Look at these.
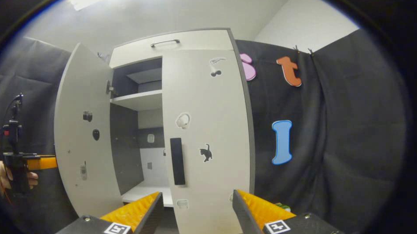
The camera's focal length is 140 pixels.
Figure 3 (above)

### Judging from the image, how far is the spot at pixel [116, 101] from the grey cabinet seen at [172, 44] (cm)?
about 35.0 centimeters

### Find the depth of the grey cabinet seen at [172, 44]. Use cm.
about 48.6 centimeters

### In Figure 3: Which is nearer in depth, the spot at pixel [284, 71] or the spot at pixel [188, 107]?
the spot at pixel [188, 107]

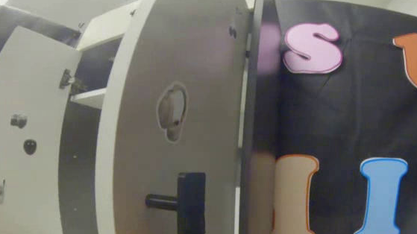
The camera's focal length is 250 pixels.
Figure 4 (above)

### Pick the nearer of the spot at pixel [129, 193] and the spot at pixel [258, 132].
the spot at pixel [129, 193]

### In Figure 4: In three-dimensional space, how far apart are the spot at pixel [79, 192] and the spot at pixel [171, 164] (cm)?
about 58.4 centimeters

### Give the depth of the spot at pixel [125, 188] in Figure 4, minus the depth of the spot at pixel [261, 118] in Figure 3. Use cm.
-68.1 centimeters

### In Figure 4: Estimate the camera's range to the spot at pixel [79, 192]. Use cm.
about 60.3 centimeters

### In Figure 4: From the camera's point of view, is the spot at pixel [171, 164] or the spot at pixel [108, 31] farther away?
the spot at pixel [108, 31]

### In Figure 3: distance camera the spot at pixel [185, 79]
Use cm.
about 45.3 centimeters

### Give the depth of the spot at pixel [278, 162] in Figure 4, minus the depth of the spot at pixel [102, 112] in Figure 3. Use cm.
27.1 centimeters

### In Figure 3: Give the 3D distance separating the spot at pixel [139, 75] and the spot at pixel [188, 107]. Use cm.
about 38.4 centimeters

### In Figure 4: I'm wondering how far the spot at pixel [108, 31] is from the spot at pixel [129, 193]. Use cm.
about 60.0 centimeters

